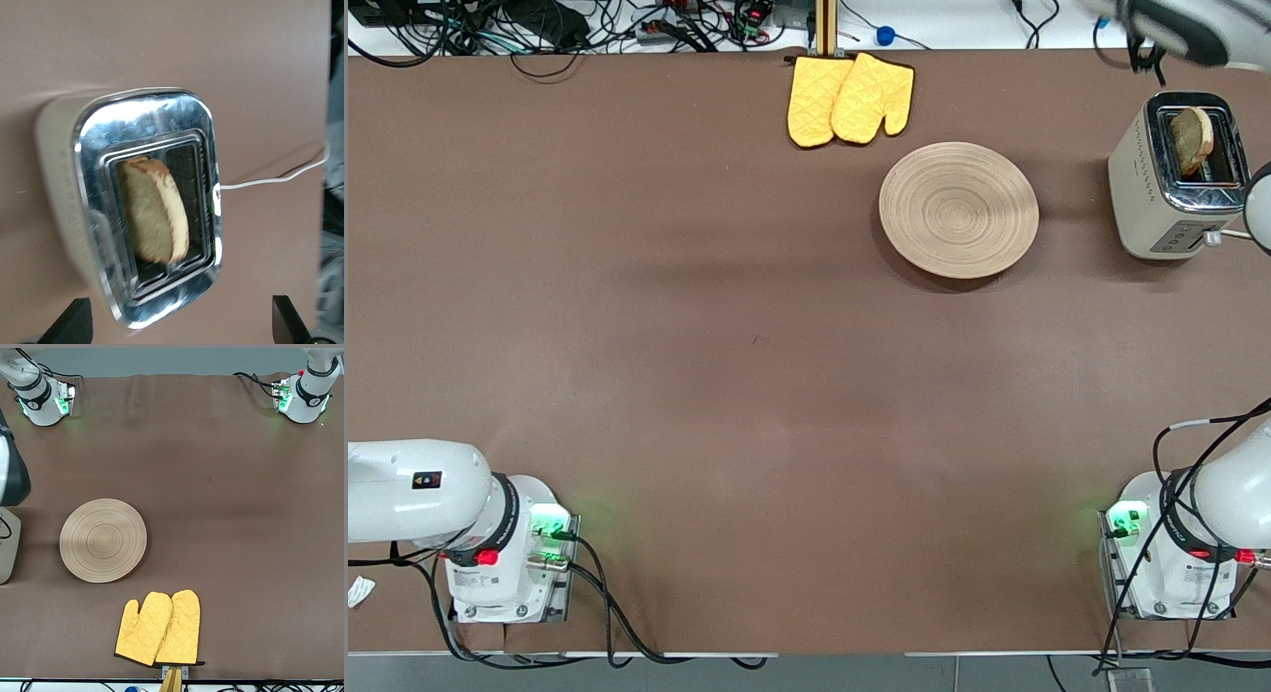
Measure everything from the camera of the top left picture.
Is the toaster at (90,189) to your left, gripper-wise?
Yep.
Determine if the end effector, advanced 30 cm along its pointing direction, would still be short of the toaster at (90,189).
Nope.
